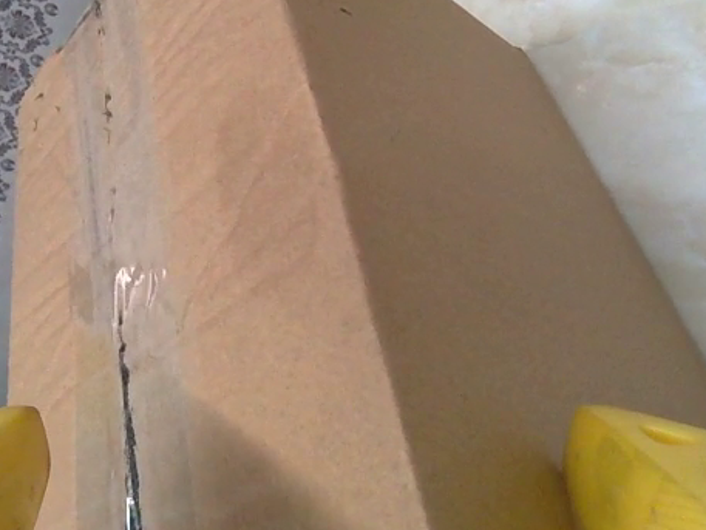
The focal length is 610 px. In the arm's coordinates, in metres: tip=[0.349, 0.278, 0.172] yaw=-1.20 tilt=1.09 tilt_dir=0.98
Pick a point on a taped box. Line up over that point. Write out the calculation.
Taped box: at (362, 266)
Going straight down, the gripper lands at: (307, 437)
Offset right in the image ~ 0.016 m
Offset up in the image ~ 0.024 m
Image right, in the arm's axes = (cos(yaw), sin(yaw)) = (cos(-1.20), sin(-1.20)) = (0.362, -0.932)
Image up, in the arm's axes = (-sin(yaw), cos(yaw)) = (0.932, 0.362)
Move = offset right * image right + offset up * image up = 0.016 * (0.362, -0.932) + 0.024 * (0.932, 0.362) = (0.028, -0.006) m
Target = tip + move = (0.349, 0.278) + (0.028, -0.006) = (0.377, 0.272) m
Distance to move = sqrt(0.028**2 + (-0.006)**2) = 0.029 m
Already lined up (within 0.02 m)? 0.029 >= 0.02, so no
